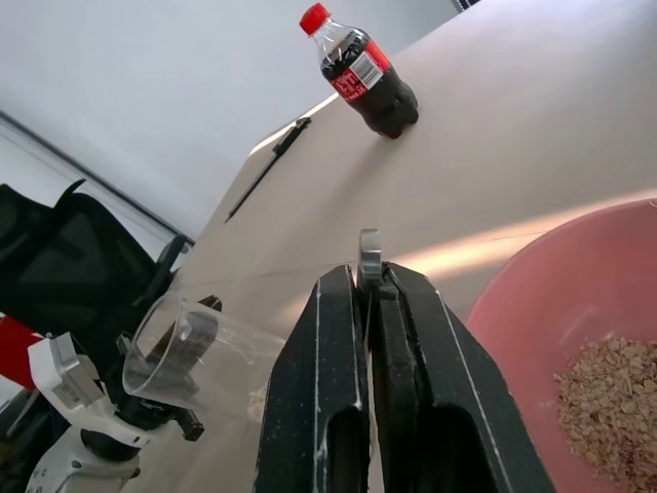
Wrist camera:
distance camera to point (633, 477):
155mm
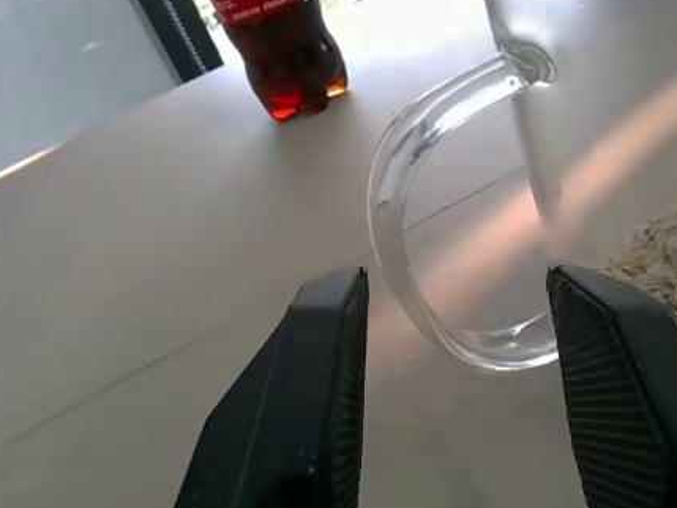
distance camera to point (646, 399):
62mm
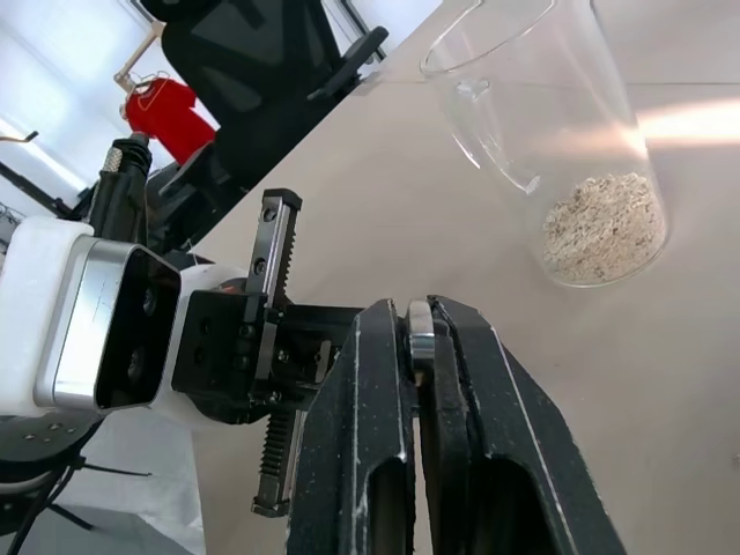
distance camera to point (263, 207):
171mm
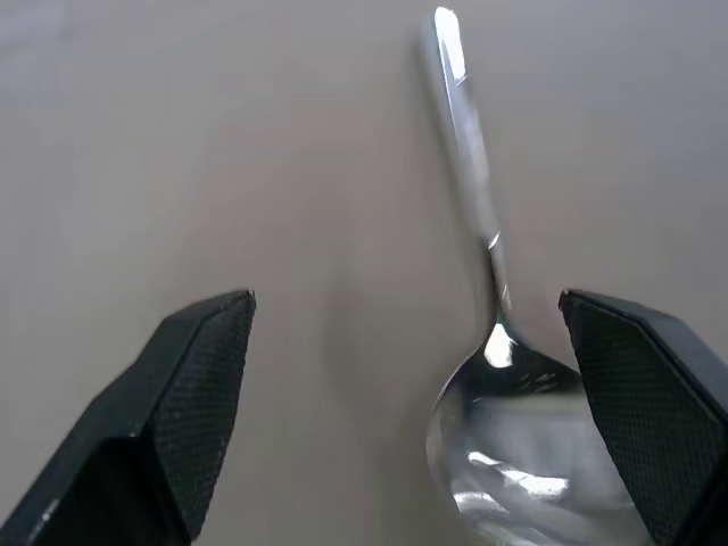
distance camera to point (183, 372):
65mm
